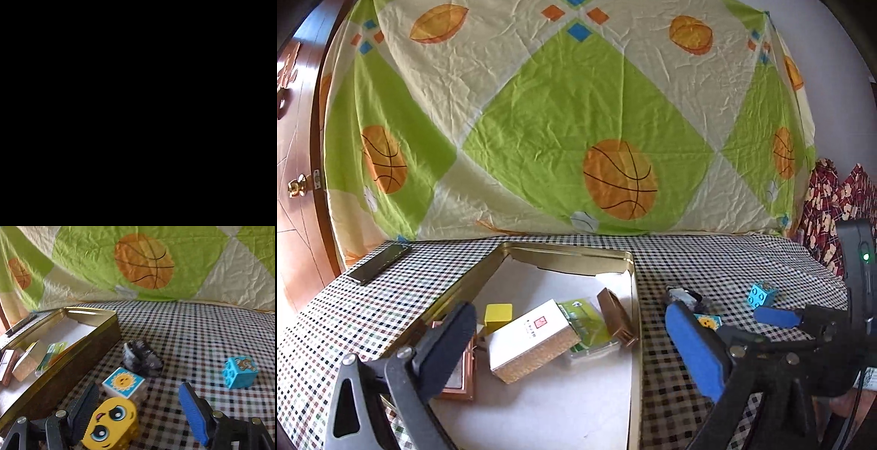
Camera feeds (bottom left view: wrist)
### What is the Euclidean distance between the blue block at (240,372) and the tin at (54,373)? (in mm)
roughly 229 millimeters

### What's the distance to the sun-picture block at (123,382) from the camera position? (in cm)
That's 15.1 centimeters.

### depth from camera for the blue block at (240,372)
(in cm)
Close to 14.0 centimeters.

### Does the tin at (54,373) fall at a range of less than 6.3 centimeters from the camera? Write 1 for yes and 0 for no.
0

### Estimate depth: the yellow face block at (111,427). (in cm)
About 10.8 centimeters.

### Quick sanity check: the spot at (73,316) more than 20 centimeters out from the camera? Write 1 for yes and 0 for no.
1

